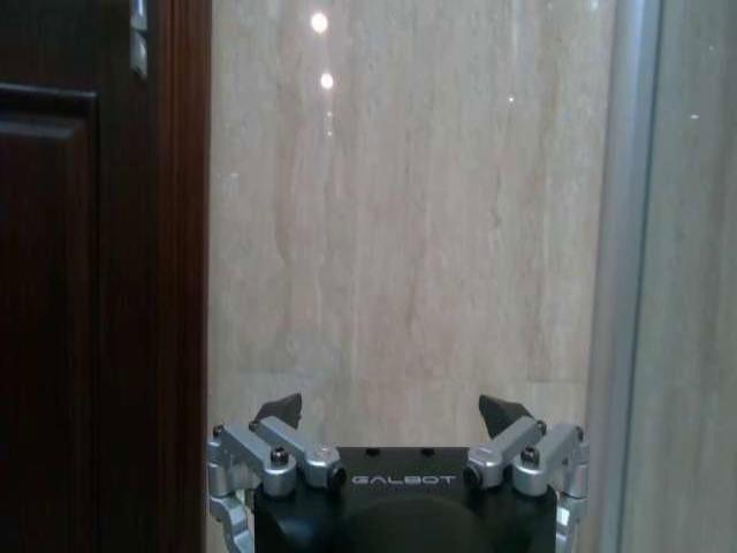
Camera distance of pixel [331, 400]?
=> 0.463 m
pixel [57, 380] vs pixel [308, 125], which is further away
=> Pixel [57, 380]
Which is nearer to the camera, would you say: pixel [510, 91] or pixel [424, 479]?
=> Pixel [424, 479]
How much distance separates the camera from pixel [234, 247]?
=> 0.444 m
